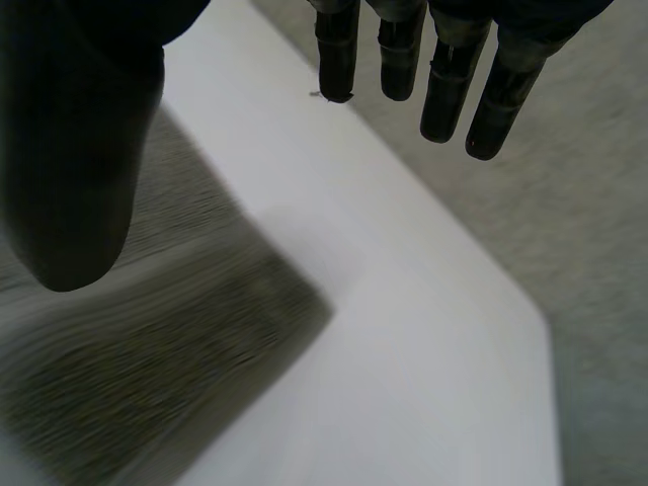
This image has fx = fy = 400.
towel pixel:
(192,345)
